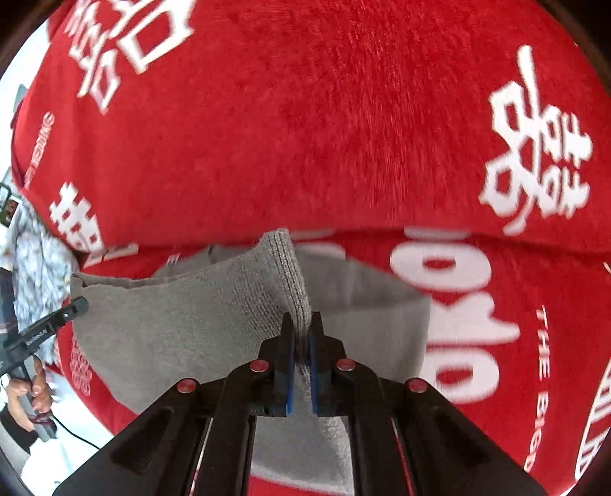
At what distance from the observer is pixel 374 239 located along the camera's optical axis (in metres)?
0.297

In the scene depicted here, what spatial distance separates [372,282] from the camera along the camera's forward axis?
27.1cm

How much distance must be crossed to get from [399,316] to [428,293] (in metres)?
0.046

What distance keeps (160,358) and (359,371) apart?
0.165 metres

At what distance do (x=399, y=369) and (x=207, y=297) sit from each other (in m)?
0.199

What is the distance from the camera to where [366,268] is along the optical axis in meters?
0.282

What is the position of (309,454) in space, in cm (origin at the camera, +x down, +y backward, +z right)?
(13.0, -11.7, 0.5)

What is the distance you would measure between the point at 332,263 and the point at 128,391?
0.945 feet

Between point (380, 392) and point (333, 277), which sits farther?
point (333, 277)

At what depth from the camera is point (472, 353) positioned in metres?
0.193

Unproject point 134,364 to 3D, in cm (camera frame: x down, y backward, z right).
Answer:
(9.9, -16.3, -15.6)

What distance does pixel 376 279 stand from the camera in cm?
27.1

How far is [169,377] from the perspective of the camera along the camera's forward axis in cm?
15.3

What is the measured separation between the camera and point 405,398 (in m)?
0.062

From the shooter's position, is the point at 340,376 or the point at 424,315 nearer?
the point at 340,376

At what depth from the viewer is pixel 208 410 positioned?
63mm

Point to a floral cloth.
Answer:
[34, 259]

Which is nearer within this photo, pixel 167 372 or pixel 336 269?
pixel 167 372
